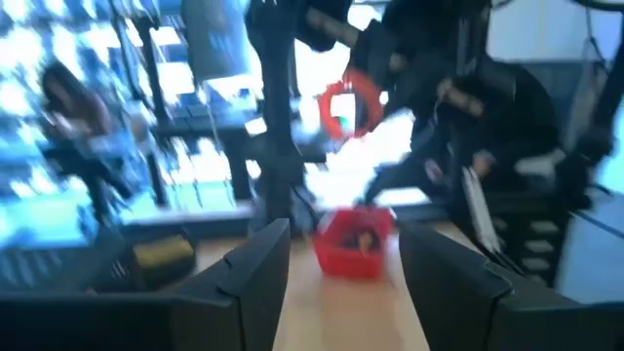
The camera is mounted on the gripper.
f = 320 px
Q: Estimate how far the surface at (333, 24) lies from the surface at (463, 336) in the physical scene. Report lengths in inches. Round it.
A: My estimate is 10 in.
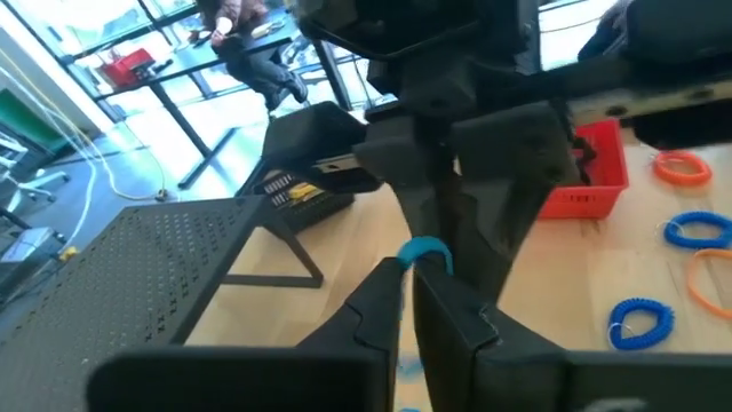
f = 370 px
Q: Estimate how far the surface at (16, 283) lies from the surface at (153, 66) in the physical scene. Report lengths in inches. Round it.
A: My estimate is 66 in.
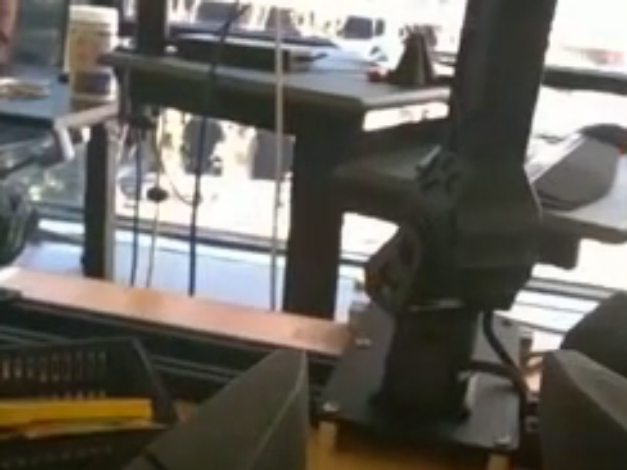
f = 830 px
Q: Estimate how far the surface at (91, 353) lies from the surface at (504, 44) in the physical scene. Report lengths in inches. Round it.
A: My estimate is 12 in.
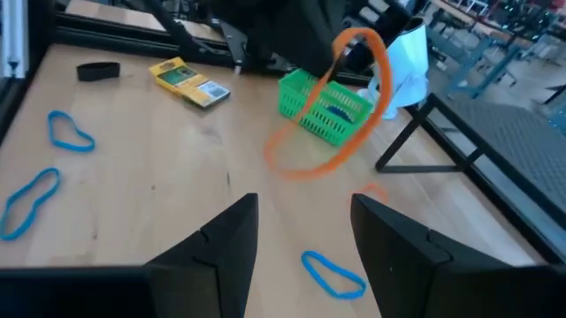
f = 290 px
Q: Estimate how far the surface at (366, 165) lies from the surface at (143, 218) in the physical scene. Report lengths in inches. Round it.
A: My estimate is 14 in.
